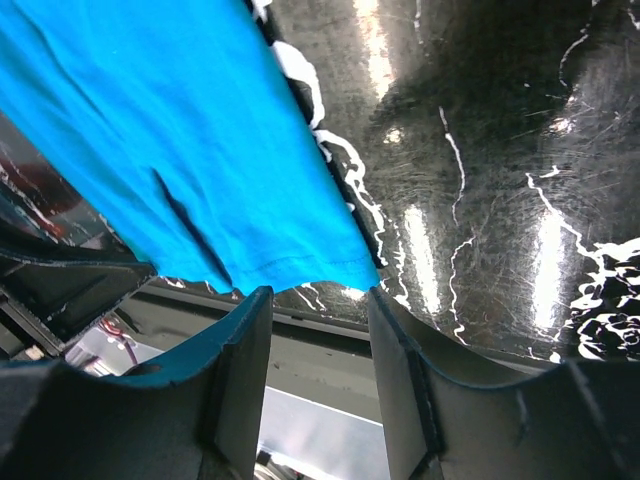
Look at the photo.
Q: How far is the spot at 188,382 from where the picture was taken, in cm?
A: 6.1 centimeters, roughly.
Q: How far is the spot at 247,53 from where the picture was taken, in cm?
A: 14.6 centimeters, roughly.
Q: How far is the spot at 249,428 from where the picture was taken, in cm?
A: 10.3 centimeters, roughly.
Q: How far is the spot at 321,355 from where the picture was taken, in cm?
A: 32.3 centimeters, roughly.
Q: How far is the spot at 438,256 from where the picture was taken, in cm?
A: 18.7 centimeters, roughly.
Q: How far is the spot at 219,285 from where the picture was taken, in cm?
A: 26.6 centimeters, roughly.
